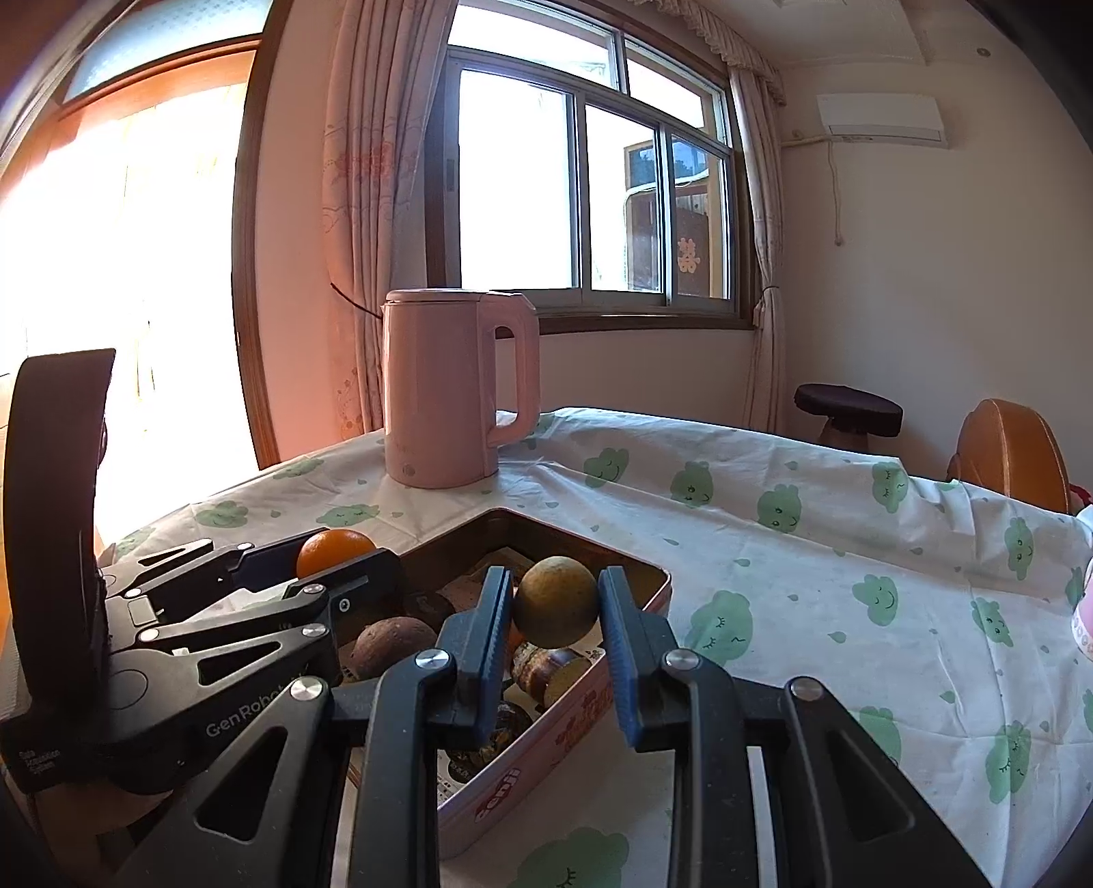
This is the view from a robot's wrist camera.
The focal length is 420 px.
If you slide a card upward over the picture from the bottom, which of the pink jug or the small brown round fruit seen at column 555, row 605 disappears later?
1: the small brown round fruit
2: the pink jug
2

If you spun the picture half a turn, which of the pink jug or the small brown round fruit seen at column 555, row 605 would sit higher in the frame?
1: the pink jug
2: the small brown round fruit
2

